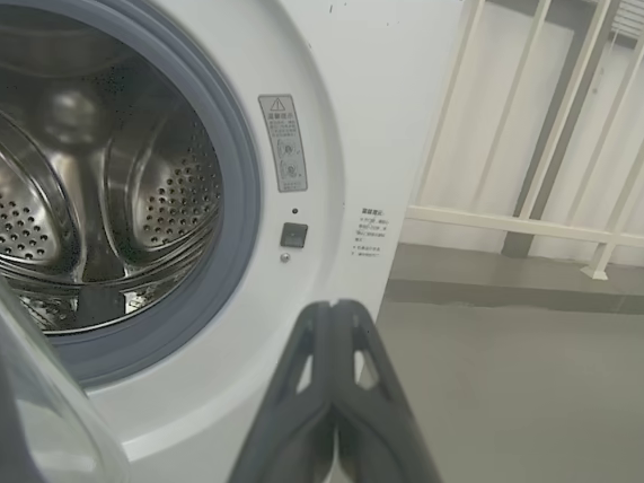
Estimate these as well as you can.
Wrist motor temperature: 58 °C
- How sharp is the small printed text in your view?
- The small text is blurry and hard to read.
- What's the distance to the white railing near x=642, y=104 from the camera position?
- The photo places the white railing near x=642, y=104 at a depth of 1.421 metres.
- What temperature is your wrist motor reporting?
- My wrist motor is reporting 58 °C.
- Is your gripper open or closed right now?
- My gripper looks closed, with its two fingertips together.
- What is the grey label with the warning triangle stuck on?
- It is on the white front of the washing machine, beside the round door opening.
